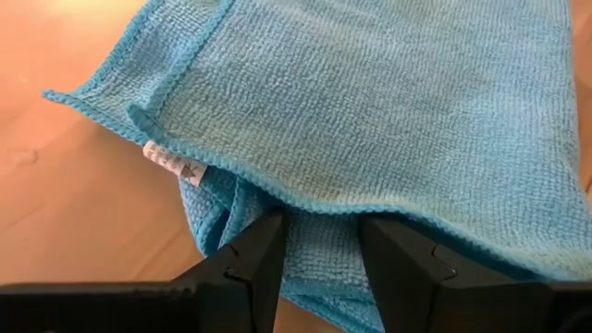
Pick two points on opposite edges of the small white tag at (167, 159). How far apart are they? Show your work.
Actual size: about 2.3 cm
Endpoints: (143, 148), (203, 176)
Size in the image = sqrt((203 - 143)^2 + (176 - 148)^2) = 66 px
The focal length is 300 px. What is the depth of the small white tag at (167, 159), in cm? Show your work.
Distance = focal length * actual size / size in the image = 300 * 2.3 / 66 = 10.5 cm
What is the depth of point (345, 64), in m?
0.13
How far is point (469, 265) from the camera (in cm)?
6.4
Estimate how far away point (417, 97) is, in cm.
13.6
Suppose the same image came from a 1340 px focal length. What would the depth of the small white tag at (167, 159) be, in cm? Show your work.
Distance = focal length * actual size / size in the image = 1340 * 2.3 / 66 = 46.7 cm
